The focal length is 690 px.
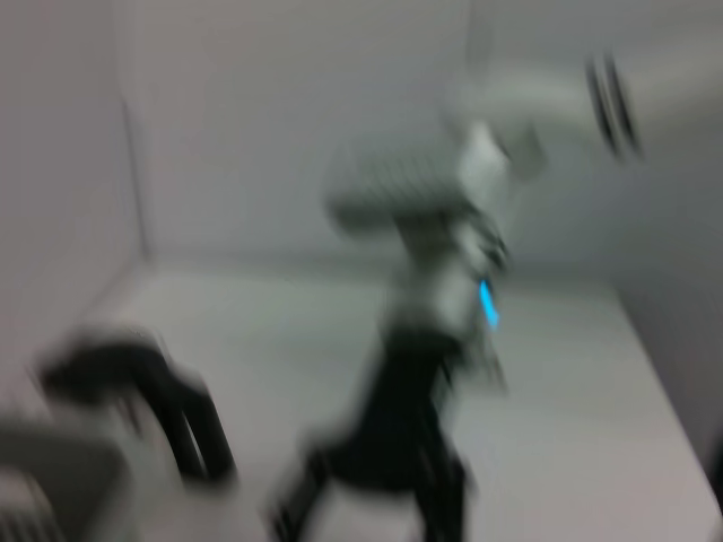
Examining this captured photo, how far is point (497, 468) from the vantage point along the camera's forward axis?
566mm

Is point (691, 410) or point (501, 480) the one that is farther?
point (691, 410)

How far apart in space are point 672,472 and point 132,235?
2.000 feet

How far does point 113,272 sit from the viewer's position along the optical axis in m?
0.782

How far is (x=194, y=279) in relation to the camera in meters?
0.876

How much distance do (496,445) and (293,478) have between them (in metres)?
0.176

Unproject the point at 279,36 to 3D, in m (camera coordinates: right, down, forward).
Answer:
(-0.080, -0.257, 0.743)

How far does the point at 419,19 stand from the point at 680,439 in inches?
18.86

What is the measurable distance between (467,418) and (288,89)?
404 millimetres

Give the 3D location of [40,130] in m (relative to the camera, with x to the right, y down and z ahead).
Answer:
(-0.285, -0.132, 0.632)

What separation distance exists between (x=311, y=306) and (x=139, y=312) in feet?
0.647

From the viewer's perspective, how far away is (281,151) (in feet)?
2.620

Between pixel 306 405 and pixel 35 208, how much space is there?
309 millimetres

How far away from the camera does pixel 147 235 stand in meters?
0.858

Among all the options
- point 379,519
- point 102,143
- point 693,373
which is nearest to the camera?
point 379,519

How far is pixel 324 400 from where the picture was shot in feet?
2.124

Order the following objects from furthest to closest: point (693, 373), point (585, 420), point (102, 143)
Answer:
point (693, 373), point (102, 143), point (585, 420)

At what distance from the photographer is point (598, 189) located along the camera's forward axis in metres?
0.790

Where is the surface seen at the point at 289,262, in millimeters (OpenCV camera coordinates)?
(-81, -16, 862)

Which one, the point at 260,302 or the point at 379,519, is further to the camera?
the point at 260,302

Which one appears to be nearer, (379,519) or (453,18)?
(379,519)

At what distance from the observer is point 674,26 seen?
70.8 cm

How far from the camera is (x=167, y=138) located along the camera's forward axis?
802 mm
